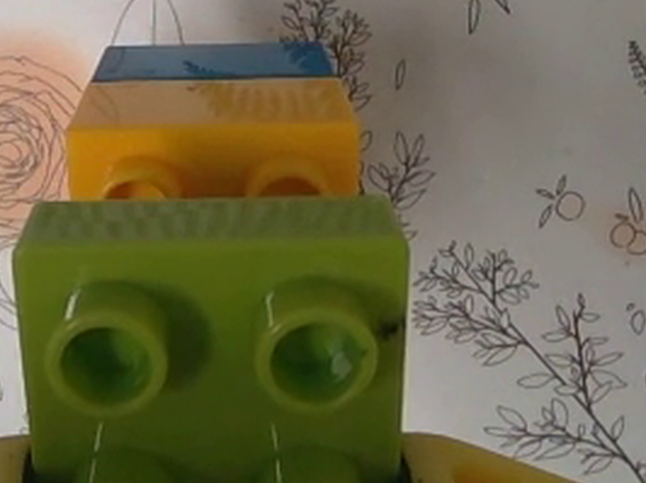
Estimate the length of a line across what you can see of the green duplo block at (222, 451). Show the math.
Physical span ≈ 3.2 cm
Edges: (32, 451), (399, 451)
Span in pixels = 399 - 32 = 367 px
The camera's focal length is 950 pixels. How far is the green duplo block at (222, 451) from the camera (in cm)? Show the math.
Distance = focal length * physical span / span in pixels = 950 * 3.2 / 367 = 8.3 cm
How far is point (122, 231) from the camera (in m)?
0.083
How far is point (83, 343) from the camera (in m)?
0.082
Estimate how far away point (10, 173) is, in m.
0.185
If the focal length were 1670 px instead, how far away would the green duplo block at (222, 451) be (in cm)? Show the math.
Distance = focal length * physical span / span in pixels = 1670 * 3.2 / 367 = 14.6 cm
